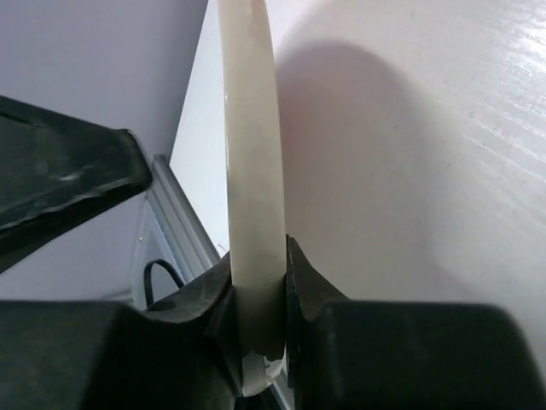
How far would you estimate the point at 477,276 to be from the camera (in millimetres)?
152

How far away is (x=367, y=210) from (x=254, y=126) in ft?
0.396

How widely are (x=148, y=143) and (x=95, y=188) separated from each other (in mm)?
410

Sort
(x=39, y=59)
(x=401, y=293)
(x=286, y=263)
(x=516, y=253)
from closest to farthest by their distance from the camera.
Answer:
(x=286, y=263) → (x=516, y=253) → (x=401, y=293) → (x=39, y=59)

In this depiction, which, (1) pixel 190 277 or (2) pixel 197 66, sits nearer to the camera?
(2) pixel 197 66

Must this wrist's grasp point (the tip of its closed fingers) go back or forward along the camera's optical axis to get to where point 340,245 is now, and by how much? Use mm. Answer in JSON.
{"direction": "forward", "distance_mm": 65}

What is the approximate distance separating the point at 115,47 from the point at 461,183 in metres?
0.362

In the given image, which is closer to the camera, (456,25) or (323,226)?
(456,25)

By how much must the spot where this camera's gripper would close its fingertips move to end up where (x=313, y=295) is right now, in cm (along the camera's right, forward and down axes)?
(1.4, -6.6, 0.4)

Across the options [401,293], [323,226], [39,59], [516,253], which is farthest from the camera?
[39,59]

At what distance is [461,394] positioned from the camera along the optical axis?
0.094 ft

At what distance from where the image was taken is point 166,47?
1.254ft

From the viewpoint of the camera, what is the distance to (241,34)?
98 millimetres

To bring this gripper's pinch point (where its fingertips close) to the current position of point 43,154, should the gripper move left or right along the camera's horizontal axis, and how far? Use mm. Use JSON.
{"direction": "left", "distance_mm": 45}

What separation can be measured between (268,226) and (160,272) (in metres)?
0.422

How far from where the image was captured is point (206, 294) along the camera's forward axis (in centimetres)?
8.4

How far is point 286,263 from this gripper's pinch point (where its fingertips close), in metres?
0.051

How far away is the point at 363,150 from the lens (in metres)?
0.197

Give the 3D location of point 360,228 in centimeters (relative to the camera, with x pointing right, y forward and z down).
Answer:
(4.8, 20.2, 1.5)

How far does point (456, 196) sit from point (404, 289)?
0.190 ft

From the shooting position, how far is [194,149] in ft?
1.226

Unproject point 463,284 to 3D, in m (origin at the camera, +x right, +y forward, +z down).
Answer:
(0.086, 0.157, 0.038)

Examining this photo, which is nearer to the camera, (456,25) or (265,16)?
(265,16)

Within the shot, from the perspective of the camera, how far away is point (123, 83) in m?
0.382

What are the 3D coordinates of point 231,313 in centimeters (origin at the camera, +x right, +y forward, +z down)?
(-1.2, 8.5, 2.8)

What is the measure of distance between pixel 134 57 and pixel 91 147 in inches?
13.98

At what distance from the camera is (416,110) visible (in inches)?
6.69
